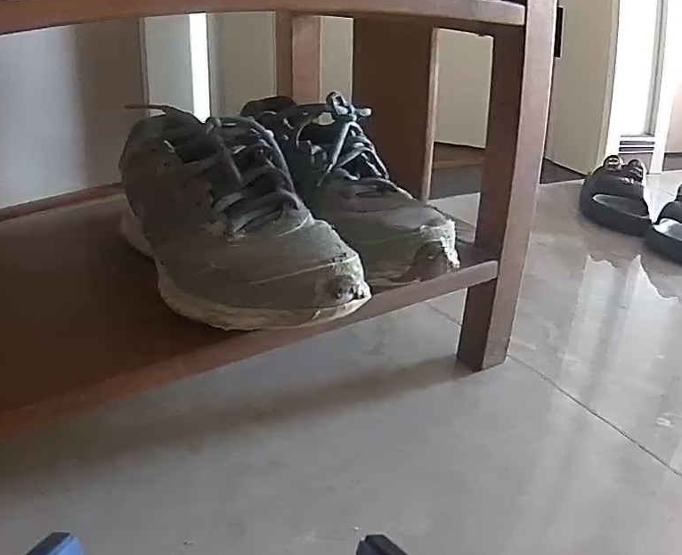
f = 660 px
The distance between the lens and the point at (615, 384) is 0.589 m.
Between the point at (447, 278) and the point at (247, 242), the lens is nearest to the point at (247, 242).
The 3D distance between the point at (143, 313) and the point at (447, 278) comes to 0.193 m.
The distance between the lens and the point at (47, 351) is 0.332 m.
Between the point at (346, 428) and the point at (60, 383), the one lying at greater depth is the point at (346, 428).
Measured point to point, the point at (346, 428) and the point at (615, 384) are 0.289 m apart.
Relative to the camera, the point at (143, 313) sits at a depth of 0.375 m.
